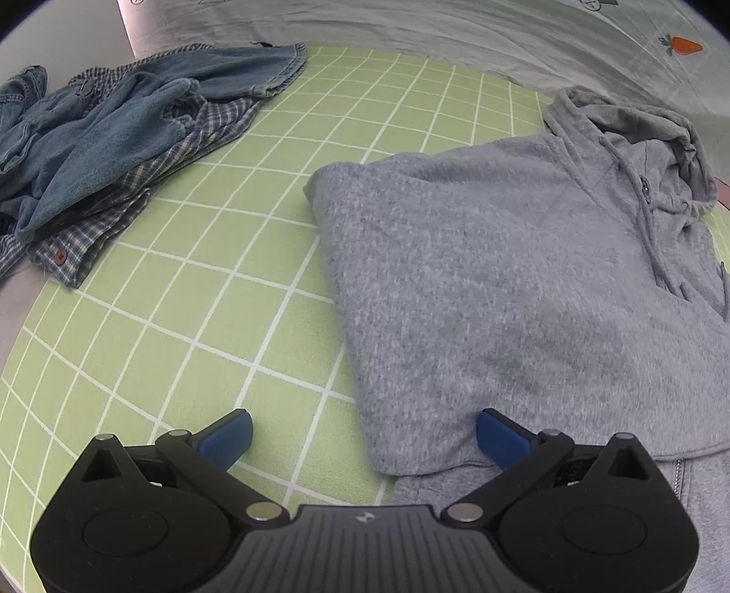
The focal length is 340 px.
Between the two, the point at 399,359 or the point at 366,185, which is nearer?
the point at 399,359

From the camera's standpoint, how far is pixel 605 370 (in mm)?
147

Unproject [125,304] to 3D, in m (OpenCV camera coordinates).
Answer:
(-0.152, -0.018, 0.177)

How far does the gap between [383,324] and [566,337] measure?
91 millimetres

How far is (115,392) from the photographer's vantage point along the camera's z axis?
15.3cm

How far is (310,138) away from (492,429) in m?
0.254

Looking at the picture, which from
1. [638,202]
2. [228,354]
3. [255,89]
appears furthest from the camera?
[255,89]

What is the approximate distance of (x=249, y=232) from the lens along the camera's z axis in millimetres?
200

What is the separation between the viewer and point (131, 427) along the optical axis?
14.5 cm

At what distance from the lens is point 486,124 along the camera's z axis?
0.271 metres

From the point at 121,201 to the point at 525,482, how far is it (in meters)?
0.296

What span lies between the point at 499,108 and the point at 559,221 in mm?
190

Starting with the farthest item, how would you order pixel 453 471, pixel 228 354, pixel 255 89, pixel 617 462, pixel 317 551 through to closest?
pixel 255 89, pixel 228 354, pixel 453 471, pixel 617 462, pixel 317 551

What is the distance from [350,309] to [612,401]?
0.146m

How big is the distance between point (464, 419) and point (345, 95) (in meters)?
0.325

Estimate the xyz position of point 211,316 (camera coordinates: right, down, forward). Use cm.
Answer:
(-8.5, -0.9, 17.5)

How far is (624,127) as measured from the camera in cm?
26.0

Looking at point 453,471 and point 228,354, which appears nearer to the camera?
point 453,471

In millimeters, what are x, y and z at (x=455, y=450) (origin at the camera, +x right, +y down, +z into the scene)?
(37, 49, 132)

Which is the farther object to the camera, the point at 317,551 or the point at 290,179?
the point at 290,179

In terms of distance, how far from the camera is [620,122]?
259mm

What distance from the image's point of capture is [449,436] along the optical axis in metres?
0.132

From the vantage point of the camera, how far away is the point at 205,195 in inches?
8.54
